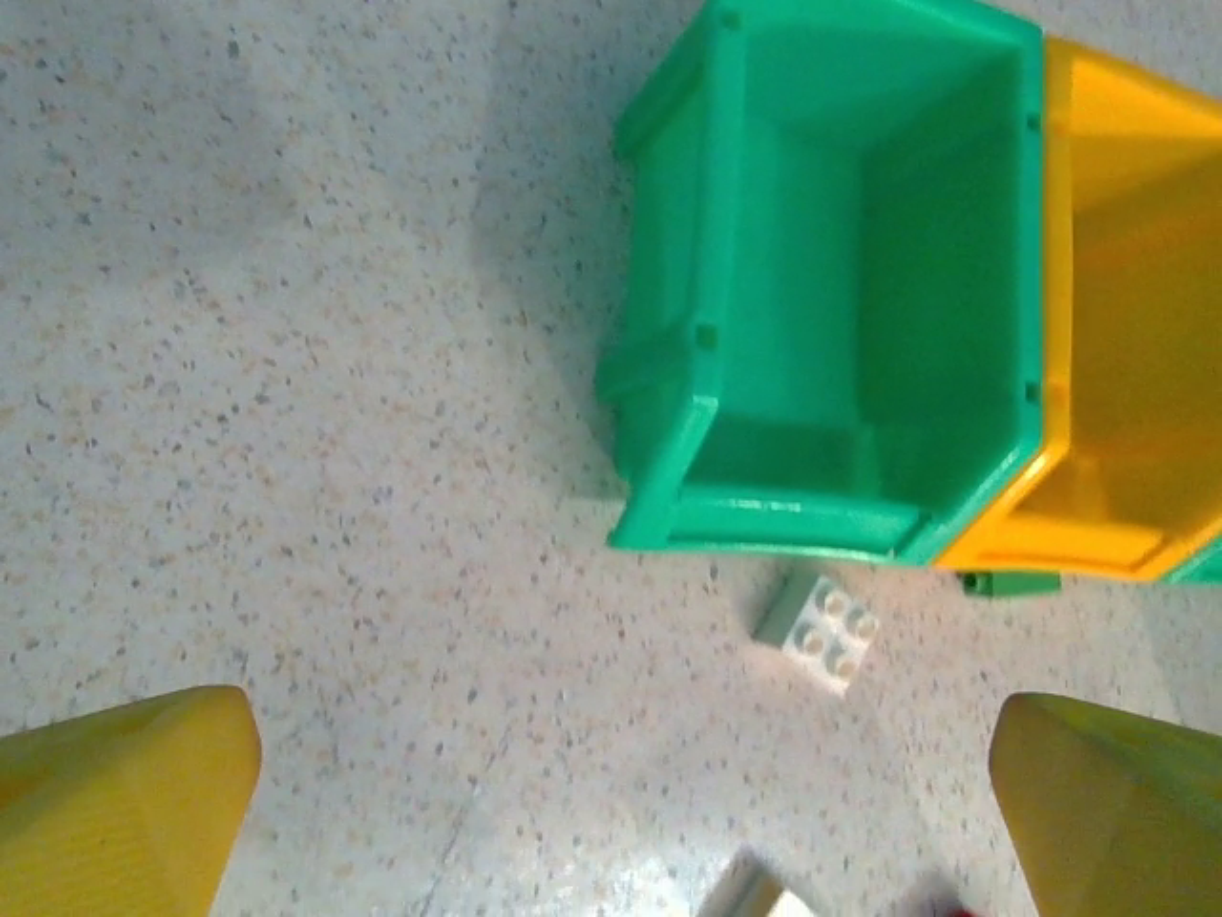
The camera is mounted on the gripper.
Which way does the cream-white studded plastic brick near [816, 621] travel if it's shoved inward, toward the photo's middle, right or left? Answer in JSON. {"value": "left"}
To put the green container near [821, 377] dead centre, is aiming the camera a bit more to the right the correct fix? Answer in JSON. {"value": "yes"}
